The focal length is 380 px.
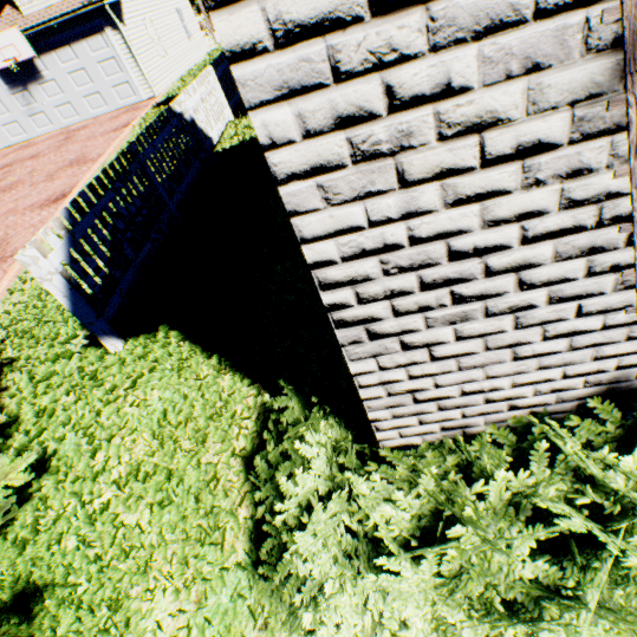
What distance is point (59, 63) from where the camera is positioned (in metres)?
15.8

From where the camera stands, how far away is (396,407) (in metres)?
2.12

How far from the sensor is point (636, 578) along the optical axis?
169 centimetres

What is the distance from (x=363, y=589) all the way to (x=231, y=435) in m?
1.61

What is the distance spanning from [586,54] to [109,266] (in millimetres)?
4898

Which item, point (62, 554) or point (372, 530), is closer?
point (372, 530)

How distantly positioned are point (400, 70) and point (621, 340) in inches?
63.4

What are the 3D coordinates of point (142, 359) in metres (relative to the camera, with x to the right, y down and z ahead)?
(-1.93, 0.45, 4.26)

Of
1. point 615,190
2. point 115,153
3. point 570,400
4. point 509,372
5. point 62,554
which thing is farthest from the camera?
point 115,153

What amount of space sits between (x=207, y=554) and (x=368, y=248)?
2.89 m

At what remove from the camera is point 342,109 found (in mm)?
1051

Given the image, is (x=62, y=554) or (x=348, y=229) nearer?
(x=348, y=229)

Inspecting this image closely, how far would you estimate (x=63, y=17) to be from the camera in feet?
47.7

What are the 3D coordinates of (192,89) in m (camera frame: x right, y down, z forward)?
(-2.72, -4.97, 8.10)

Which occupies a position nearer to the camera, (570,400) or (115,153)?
(570,400)

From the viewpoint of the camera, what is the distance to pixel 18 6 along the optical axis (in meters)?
15.0

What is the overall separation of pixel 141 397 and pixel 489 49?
163 inches

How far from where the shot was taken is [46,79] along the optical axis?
16284 mm

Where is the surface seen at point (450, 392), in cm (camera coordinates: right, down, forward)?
(71, 40, 202)

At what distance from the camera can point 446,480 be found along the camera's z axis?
2.15 metres

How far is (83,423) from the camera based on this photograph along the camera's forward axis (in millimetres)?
3951

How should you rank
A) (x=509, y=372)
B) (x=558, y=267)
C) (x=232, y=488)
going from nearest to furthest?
(x=558, y=267)
(x=509, y=372)
(x=232, y=488)

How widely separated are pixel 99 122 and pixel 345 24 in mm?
19816
